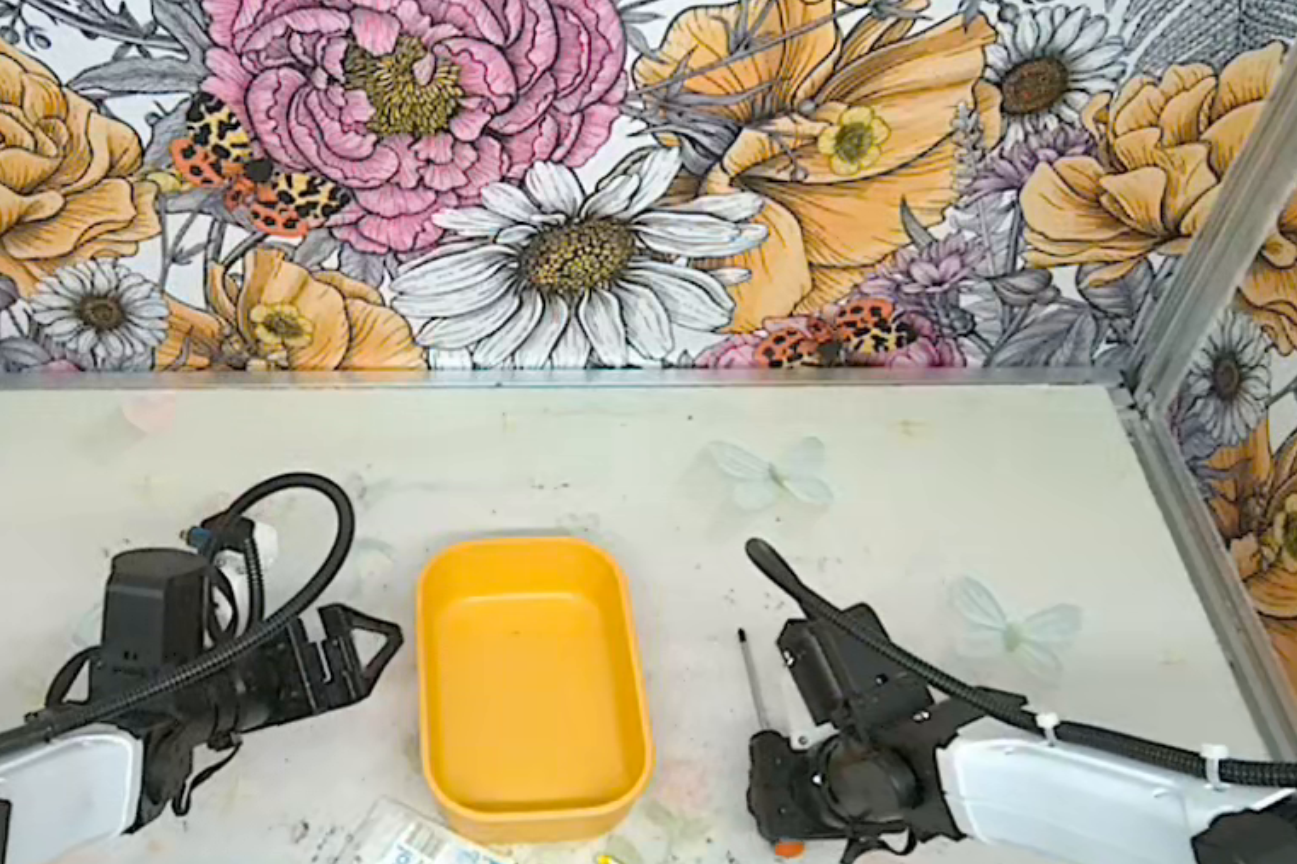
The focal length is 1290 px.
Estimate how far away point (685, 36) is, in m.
1.01
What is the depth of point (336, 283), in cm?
119.8
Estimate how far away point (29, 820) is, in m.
0.58
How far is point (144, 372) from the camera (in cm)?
127.8
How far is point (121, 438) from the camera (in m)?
1.21
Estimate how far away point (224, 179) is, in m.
1.11
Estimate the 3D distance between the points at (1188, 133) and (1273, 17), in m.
0.11
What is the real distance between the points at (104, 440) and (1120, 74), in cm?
92.6
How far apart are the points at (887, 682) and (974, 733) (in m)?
0.10
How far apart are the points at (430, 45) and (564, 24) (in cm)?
10.6
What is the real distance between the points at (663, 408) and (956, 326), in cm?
29.5
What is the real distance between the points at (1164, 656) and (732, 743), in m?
0.37
